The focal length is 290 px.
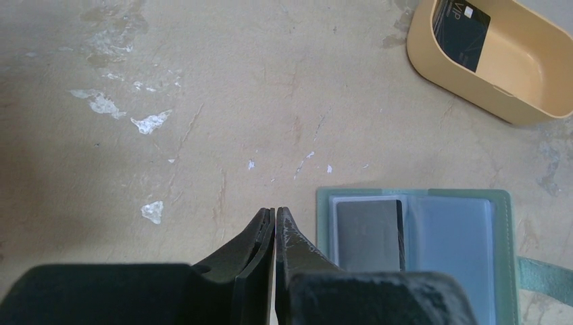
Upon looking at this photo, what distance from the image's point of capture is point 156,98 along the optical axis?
0.234 m

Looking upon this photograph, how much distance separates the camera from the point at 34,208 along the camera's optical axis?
20.5 cm

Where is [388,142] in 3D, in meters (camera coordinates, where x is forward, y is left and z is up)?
(0.284, -0.095, 0.022)

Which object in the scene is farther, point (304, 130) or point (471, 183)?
point (471, 183)

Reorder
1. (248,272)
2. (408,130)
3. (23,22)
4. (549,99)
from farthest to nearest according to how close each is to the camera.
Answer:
(549,99) > (408,130) > (23,22) > (248,272)

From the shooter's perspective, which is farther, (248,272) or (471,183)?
(471,183)

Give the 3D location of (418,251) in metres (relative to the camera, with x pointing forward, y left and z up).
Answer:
(0.245, -0.108, -0.073)

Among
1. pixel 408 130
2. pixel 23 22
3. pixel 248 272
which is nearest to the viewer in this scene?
pixel 248 272

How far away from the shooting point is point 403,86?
0.969 ft

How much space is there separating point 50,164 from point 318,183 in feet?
0.683

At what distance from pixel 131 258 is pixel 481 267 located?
0.823ft

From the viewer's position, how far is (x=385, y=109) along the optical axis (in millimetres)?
287

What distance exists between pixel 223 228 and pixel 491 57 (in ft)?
1.122

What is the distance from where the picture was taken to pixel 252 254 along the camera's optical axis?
0.084 metres

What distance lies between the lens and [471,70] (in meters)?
0.288

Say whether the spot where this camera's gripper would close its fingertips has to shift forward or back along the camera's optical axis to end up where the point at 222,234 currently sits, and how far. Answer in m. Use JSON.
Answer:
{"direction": "forward", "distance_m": 0.087}

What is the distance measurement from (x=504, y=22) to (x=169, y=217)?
0.392m

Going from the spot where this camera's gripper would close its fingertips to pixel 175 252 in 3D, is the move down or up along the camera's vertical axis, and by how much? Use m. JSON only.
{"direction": "down", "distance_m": 0.043}

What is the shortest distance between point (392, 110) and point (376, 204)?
0.099 m

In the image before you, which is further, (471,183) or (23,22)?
(471,183)

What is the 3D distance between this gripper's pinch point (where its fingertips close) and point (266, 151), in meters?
0.111

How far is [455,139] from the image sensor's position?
30.4 cm

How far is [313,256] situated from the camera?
82mm

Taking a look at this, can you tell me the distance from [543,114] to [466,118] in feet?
0.215

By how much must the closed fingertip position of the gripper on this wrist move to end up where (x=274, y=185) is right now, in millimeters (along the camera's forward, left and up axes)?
(102, 6, 7)

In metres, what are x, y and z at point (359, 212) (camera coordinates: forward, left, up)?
(0.253, -0.060, -0.041)

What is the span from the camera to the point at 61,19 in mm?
223
